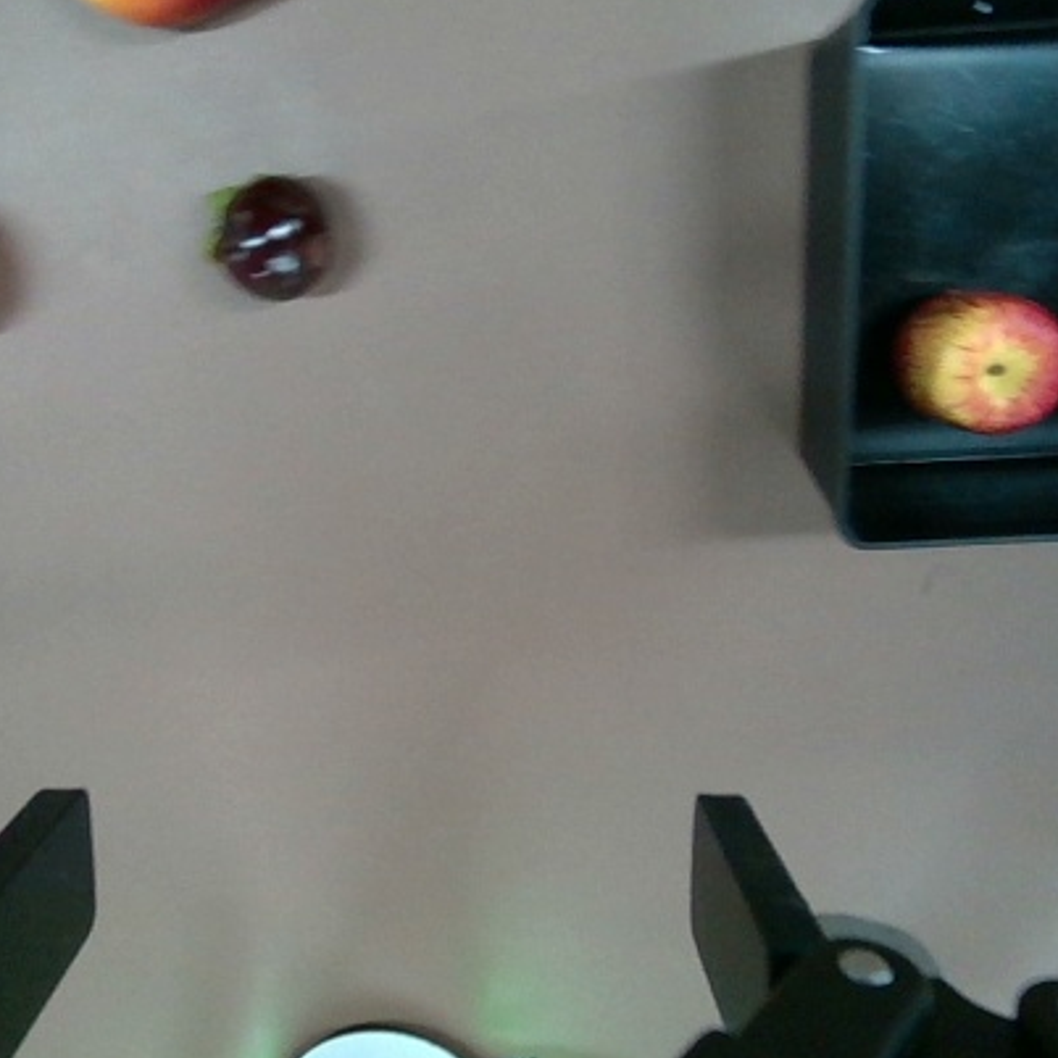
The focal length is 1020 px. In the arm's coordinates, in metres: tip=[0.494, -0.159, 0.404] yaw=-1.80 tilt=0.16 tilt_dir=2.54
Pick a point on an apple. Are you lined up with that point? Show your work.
Apple: pixel (982, 359)
Where the gripper would land: (481, 396)
Gap right in the picture ≈ 0.236 m
Gap up in the picture ≈ 0.030 m
Picture right, in the arm's axes = (cos(yaw), sin(yaw)) = (cos(-1.80), sin(-1.80)) = (-0.227, -0.974)
Picture up, in the arm's axes = (-sin(yaw), cos(yaw)) = (0.974, -0.227)
Move = gap right × picture right + gap up × picture up = 0.236 × (-0.227, -0.974) + 0.030 × (0.974, -0.227) = (-0.024, -0.237) m
Target = tip + move = (0.494, -0.159) + (-0.024, -0.237) = (0.470, -0.396) m
Distance to move = √((-0.024)² + (-0.237)²) = 0.238 m
Lined up (within 0.02 m)? 0.238 ≥ 0.02, so no
